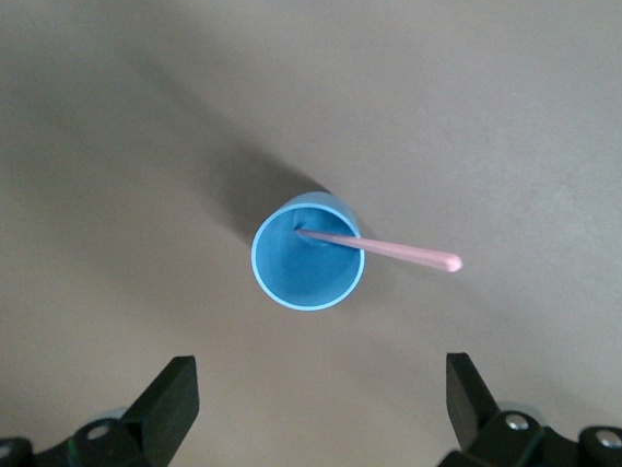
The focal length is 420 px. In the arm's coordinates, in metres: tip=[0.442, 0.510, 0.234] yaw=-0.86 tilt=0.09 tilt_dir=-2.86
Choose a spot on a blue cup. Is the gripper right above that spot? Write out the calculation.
Blue cup: pixel (307, 275)
Where the gripper would land: (346, 227)
Error right in the picture: about -0.030 m
Error up in the picture: about -0.031 m
Picture right, in the arm's axes = (cos(yaw), sin(yaw)) = (cos(-0.86), sin(-0.86)) = (0.652, -0.758)
Picture up, in the arm's axes = (-sin(yaw), cos(yaw)) = (0.758, 0.652)
Move = error right * picture right + error up * picture up = -0.030 * (0.652, -0.758) + (-0.031) * (0.758, 0.652) = (-0.043, 0.003) m
Goal = tip + move = (0.442, 0.510) + (-0.043, 0.003) = (0.399, 0.513) m
Length of the move = sqrt((-0.043)^2 + 0.003^2) = 0.043 m
Lined up (within 0.02 m)? 0.043 >= 0.02, so no
